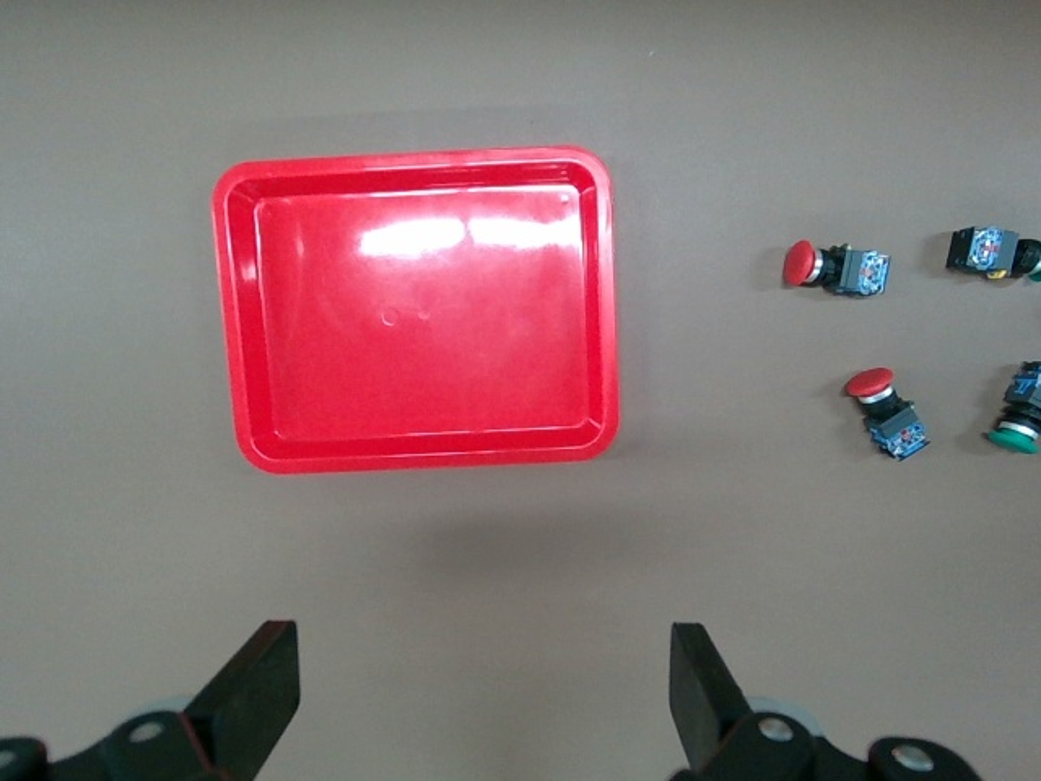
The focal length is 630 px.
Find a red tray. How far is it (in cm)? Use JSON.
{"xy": [417, 301], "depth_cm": 55.5}
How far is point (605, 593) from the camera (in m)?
0.592
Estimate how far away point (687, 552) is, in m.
0.587
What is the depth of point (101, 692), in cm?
60.4
